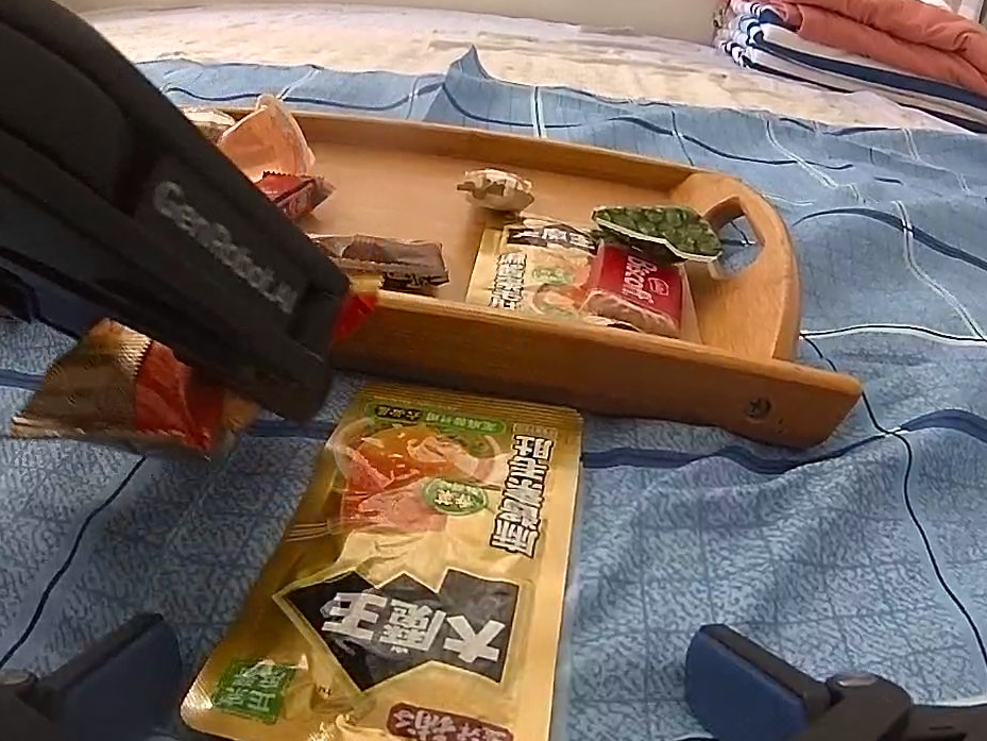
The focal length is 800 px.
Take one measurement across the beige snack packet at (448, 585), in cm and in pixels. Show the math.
True size: about 6.3 cm
Opposite edges: (271, 556), (561, 604)
Size in pixels = sqrt((561 - 271)^2 + (604 - 556)^2) = 294 px
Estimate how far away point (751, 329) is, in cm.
24.7
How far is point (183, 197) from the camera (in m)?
0.084
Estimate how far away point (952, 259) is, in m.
0.388
